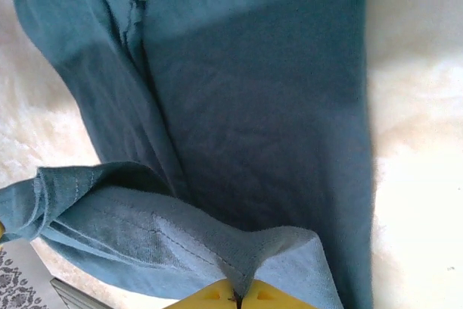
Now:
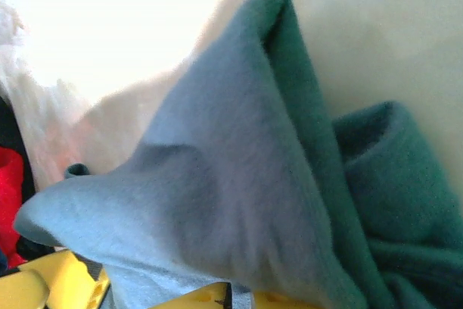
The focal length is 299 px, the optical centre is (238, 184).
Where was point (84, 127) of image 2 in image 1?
out of view
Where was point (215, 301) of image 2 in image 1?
on the gripper
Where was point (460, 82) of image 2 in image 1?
out of view
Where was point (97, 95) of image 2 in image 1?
out of view
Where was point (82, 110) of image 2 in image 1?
out of view
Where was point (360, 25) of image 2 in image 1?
out of view
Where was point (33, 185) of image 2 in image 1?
out of view
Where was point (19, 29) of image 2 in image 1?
out of view
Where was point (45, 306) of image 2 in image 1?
out of view
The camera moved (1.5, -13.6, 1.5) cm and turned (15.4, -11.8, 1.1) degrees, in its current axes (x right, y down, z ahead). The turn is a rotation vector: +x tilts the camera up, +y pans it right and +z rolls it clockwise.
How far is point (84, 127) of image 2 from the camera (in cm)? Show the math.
Same point in image 1: out of view, so can't triangulate
Depth by eye ≈ 17.2 cm
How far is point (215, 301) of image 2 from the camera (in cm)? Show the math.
Same point in image 1: it moves with the camera, so can't triangulate
Depth by eye ≈ 7.7 cm
